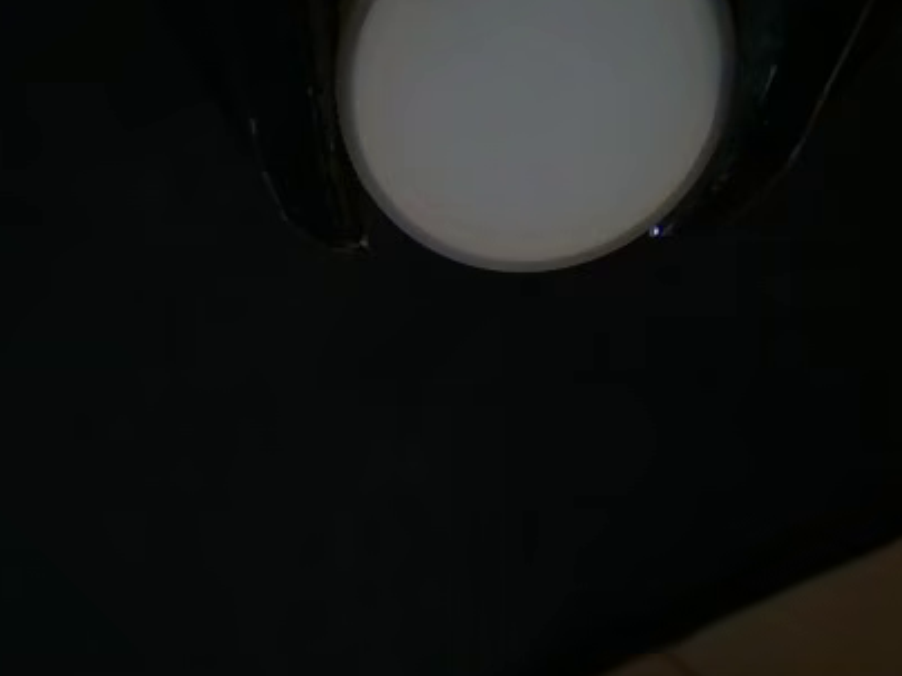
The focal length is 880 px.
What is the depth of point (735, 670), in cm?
80.5
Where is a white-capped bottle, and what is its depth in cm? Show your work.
Location: (530, 79)
Opposite edges: (340, 34), (733, 34)
Size in the image = 733 − 340 = 393 px
True size ≈ 3.3 cm
Distance from the camera = focal length × true size / size in the image = 880 × 3.3 / 393 = 7.4 cm
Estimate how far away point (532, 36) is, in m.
0.072
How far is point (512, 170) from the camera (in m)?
0.077
